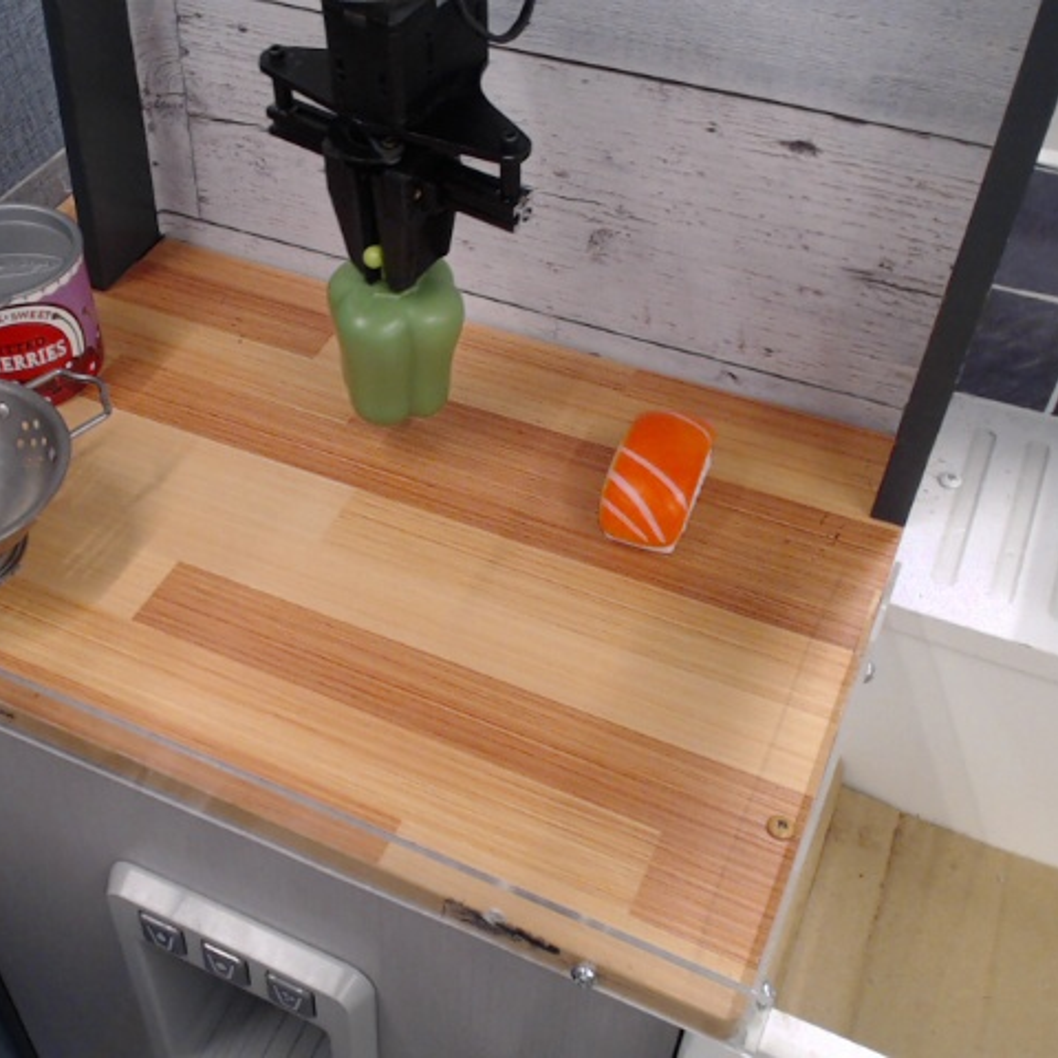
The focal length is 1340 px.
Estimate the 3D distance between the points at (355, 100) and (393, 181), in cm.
2.7
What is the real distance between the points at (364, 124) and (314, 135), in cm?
3.9
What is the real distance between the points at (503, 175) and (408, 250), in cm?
4.6
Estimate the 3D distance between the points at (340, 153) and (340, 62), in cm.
3.2
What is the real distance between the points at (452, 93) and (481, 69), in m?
0.015
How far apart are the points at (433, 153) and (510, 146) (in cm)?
3.0
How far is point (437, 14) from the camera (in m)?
0.392
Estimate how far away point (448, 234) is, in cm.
45.3
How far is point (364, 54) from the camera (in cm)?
39.1
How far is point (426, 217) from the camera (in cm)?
42.5
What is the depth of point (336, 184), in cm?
43.5
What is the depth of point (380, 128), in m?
0.407
